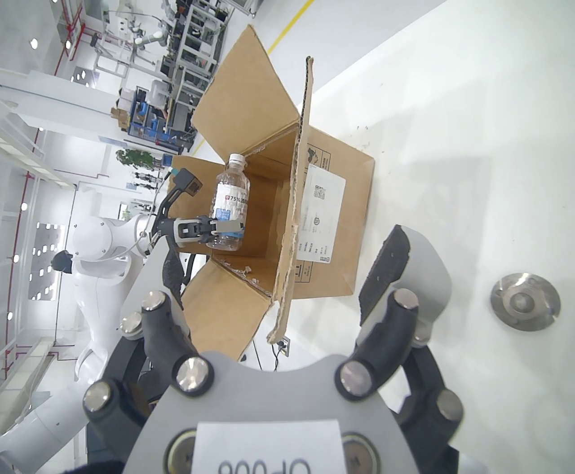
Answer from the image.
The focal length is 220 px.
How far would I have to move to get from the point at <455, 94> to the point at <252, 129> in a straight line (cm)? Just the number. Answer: 29.1
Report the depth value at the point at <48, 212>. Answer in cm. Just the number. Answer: 589.1
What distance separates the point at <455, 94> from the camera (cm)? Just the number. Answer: 25.7
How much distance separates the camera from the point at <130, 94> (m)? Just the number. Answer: 5.048
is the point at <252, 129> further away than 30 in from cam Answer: No
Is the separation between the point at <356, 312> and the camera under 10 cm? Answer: No
